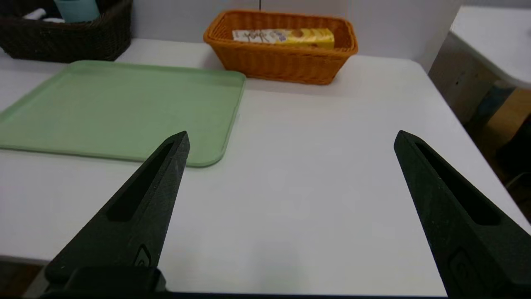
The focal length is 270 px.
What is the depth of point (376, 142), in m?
0.433
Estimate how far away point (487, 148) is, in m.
1.577
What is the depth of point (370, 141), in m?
0.434
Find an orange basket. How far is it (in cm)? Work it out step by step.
Location: (308, 65)
Opposite edges: (204, 40), (355, 53)
Size in the image = √((355 - 204)² + (53 - 40)²) = 152 px
Physical size ≈ 27.3 cm
Depth = focal length × physical size / size in the image = 270 × 27.3 / 152 = 48.5 cm
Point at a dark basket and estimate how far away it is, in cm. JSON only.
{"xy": [43, 40], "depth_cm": 53.6}
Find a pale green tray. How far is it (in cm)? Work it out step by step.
Location: (105, 110)
Opposite edges: (14, 103), (233, 120)
Size in the image = √((233 - 14)² + (120 - 103)²) = 220 px
Physical size ≈ 37.5 cm
Depth = focal length × physical size / size in the image = 270 × 37.5 / 220 = 46.0 cm
